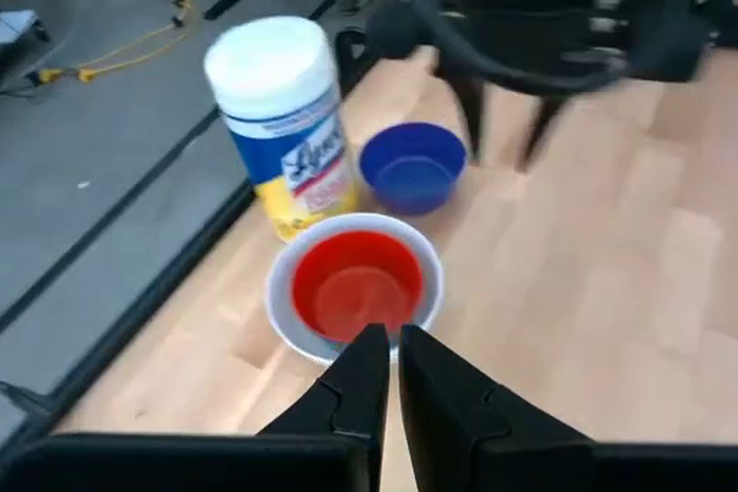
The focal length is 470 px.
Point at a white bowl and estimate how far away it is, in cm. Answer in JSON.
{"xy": [299, 336], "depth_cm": 39.9}
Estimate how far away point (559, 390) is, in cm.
38.4
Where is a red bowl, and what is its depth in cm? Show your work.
Position in the image: (356, 284)
Opposite edges: (293, 299), (420, 271)
Span in pixels = √((420 - 293)² + (299 - 271)²) = 130 px
True span ≈ 11.9 cm
Depth = focal length × true span / span in pixels = 470 × 11.9 / 130 = 43.0 cm
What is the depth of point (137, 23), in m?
2.653
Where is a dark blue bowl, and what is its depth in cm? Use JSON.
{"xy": [414, 155], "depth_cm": 55.7}
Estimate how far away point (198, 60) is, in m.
2.325
